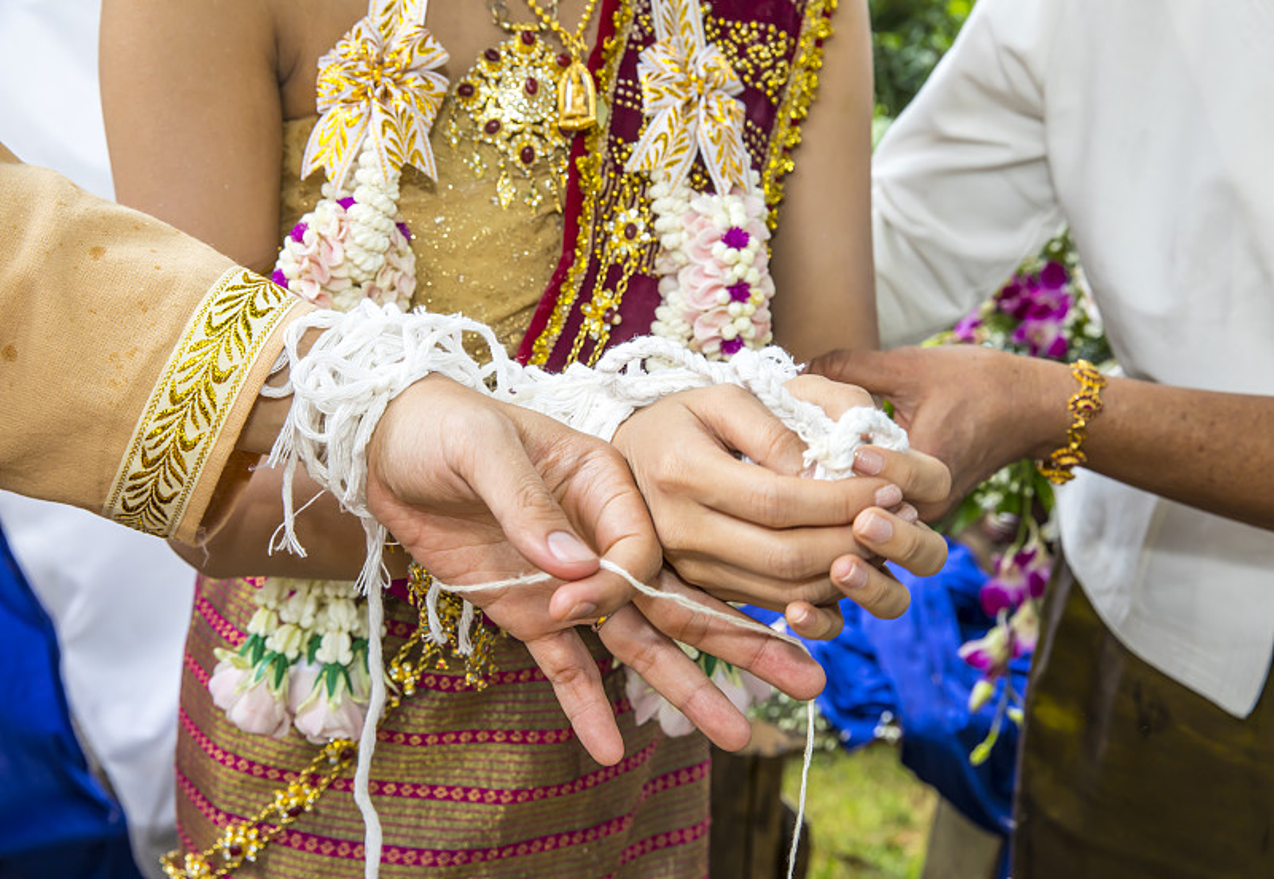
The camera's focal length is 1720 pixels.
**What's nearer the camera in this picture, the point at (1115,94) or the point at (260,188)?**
The point at (260,188).

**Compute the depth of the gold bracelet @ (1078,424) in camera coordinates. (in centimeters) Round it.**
Approx. 88 centimeters.

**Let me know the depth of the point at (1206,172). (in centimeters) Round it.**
Approx. 94 centimeters.

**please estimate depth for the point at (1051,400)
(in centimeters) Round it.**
Approx. 88 centimeters.

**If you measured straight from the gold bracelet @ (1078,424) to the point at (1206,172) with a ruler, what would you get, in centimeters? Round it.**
Approx. 17 centimeters.

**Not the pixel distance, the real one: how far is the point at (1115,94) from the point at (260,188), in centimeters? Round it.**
Approx. 49 centimeters.

